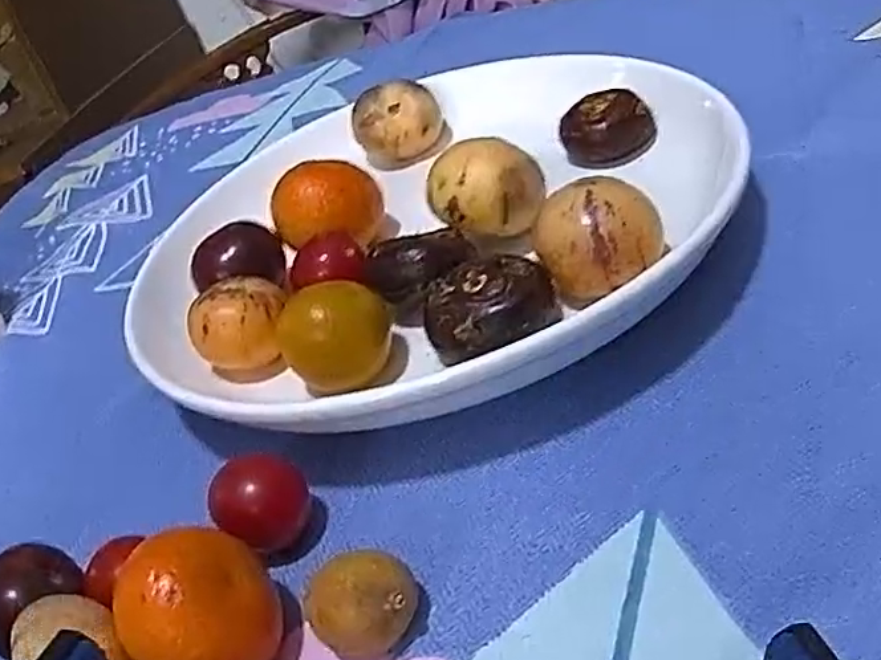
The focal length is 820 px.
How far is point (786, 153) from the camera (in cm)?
31.6
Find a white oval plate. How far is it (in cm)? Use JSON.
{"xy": [534, 98], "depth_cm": 38.7}
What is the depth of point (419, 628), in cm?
21.2
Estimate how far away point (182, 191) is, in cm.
49.7
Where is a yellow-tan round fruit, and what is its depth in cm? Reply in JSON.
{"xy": [364, 594], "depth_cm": 19.9}
